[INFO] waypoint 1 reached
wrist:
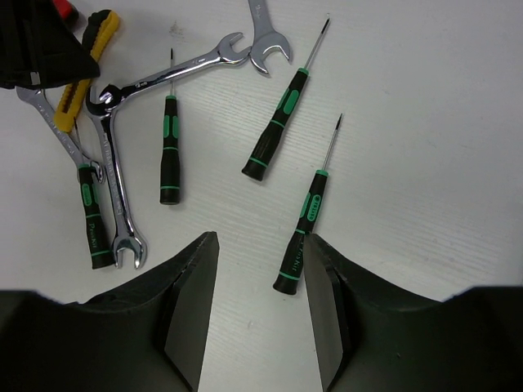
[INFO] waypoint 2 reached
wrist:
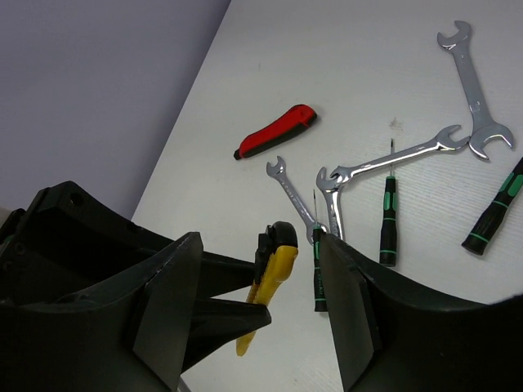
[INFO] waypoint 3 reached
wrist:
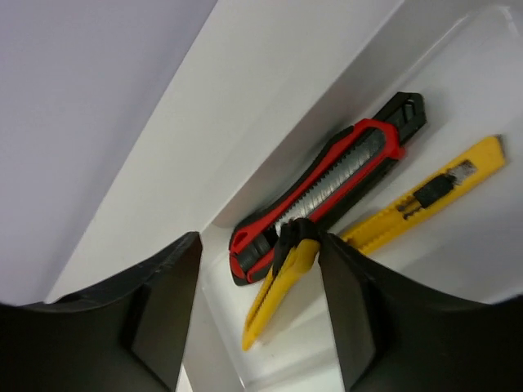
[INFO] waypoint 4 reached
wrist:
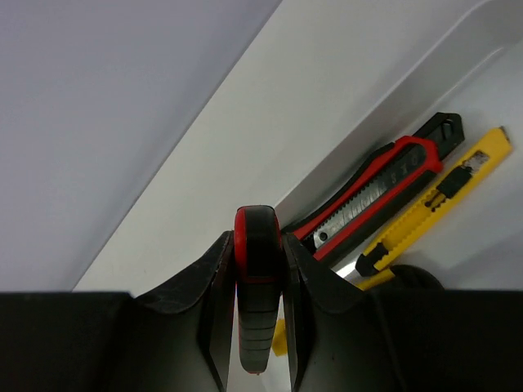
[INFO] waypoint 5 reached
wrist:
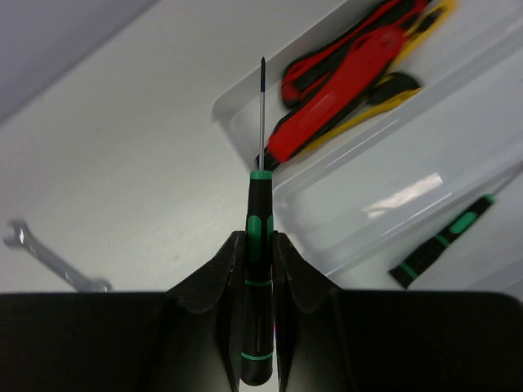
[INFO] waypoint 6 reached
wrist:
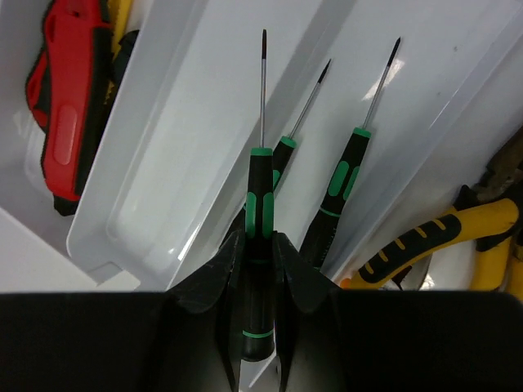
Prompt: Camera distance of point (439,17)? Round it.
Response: 0.16m.

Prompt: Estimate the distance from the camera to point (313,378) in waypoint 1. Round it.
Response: 0.24m.

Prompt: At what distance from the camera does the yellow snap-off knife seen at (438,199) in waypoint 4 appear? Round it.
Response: 0.17m.

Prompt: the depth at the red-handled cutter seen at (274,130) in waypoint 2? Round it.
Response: 0.47m.

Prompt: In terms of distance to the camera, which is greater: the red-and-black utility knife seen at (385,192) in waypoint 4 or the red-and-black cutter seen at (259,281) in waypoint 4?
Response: The red-and-black utility knife.

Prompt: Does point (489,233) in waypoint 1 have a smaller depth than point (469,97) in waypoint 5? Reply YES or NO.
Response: YES.

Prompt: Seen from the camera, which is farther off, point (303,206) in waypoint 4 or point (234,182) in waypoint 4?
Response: Point (234,182) in waypoint 4.

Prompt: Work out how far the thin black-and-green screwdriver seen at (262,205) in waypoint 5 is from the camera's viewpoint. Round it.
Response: 0.14m.

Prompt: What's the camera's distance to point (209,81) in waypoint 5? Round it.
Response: 0.32m.

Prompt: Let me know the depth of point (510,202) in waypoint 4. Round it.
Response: 0.15m.

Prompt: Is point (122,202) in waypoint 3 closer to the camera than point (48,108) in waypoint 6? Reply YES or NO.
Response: NO.

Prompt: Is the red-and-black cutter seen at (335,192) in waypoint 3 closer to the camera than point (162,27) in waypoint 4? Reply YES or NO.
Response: YES.

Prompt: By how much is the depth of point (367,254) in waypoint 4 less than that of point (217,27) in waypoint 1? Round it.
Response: 0.10m.

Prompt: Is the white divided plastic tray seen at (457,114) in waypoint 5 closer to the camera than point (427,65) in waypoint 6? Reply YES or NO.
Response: NO.

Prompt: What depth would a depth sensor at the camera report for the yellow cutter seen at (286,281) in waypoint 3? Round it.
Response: 0.16m.

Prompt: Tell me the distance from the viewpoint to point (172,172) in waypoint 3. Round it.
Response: 0.31m.

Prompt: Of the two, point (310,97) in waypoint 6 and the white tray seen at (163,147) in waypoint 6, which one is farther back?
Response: The white tray seen at (163,147) in waypoint 6.

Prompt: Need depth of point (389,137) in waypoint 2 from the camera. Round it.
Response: 0.37m.

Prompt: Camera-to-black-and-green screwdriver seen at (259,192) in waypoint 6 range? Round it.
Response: 0.14m.

